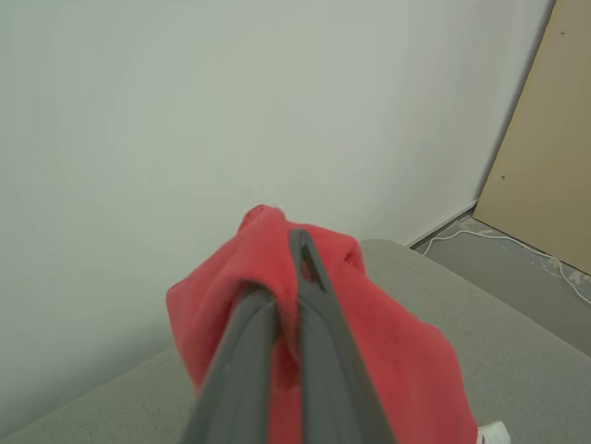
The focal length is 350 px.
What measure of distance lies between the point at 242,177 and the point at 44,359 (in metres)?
0.380

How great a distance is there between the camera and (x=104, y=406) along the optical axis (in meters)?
0.393

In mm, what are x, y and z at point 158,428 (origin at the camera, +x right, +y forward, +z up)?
(-149, 371, -224)

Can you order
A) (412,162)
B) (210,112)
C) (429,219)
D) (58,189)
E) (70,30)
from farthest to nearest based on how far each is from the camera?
1. (429,219)
2. (412,162)
3. (210,112)
4. (58,189)
5. (70,30)

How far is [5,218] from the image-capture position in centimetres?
35.3

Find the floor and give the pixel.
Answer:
(561, 315)

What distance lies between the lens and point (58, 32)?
305 millimetres

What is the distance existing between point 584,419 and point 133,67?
2.246 feet

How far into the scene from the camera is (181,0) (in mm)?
358

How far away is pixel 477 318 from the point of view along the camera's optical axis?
551 millimetres

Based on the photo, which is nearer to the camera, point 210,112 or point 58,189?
point 58,189

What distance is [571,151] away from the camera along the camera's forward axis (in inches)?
40.89

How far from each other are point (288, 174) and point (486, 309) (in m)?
0.392

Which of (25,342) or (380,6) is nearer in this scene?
(25,342)

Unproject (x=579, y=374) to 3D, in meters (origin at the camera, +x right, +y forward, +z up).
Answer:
(0.391, 0.481, -0.210)

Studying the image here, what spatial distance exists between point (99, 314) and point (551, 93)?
4.214 feet

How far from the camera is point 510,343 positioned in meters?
0.516

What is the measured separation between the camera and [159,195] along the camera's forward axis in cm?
45.5
